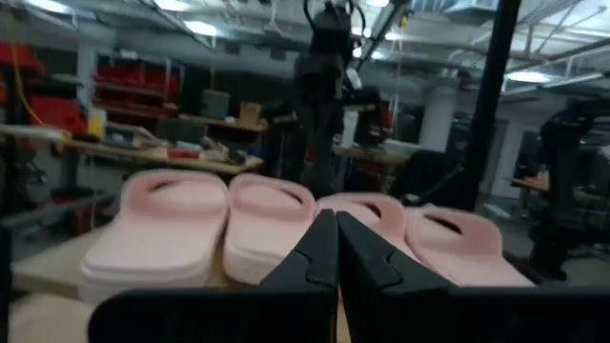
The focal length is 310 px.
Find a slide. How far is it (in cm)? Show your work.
Location: (151, 252)
Endpoints: (101, 235), (217, 240)
Size in the image = sqrt((217 - 101)^2 + (240 - 235)^2) = 116 px
Real size: about 8.6 cm
Distance = focal length * real size / size in the image = 310 * 8.6 / 116 = 23.0 cm
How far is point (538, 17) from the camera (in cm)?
405.6
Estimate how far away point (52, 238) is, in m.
2.290
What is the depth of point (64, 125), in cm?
263.5
